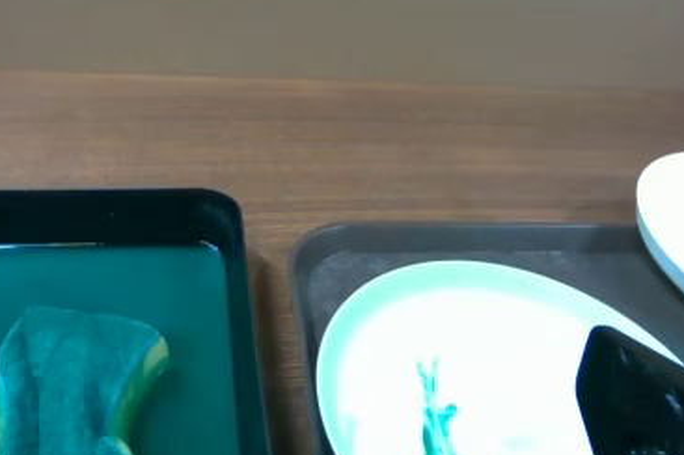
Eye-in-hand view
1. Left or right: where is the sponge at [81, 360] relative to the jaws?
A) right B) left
B
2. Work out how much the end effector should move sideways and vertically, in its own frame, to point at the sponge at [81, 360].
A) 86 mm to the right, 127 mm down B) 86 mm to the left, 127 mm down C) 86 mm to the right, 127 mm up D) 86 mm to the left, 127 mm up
B
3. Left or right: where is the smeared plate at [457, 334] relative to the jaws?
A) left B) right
B
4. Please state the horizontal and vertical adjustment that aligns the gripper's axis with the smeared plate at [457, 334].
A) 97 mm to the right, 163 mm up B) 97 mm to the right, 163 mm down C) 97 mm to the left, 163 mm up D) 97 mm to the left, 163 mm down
B
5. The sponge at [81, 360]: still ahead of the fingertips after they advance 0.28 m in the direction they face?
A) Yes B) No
B
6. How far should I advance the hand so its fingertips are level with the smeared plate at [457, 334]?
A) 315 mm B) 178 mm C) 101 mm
B
